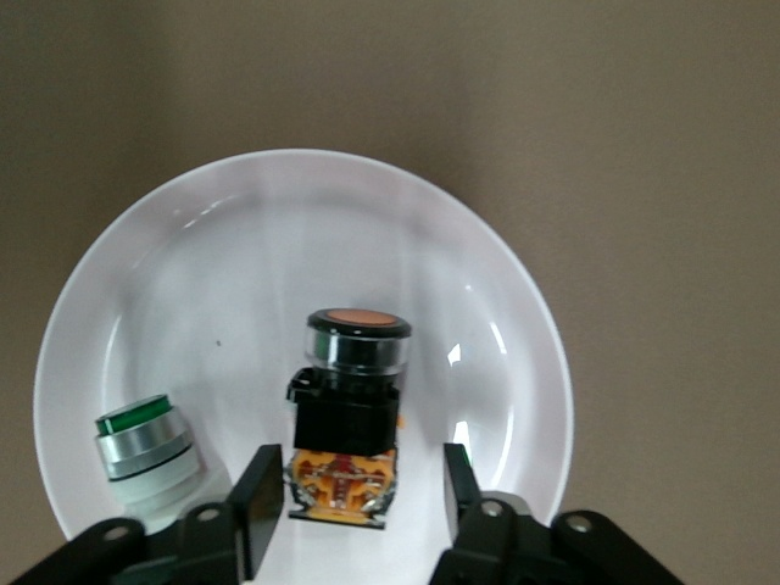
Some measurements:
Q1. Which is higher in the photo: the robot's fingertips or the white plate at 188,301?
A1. the white plate at 188,301

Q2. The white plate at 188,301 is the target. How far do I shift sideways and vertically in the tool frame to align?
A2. left: 64 mm; up: 56 mm

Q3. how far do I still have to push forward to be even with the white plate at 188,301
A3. roughly 15 mm

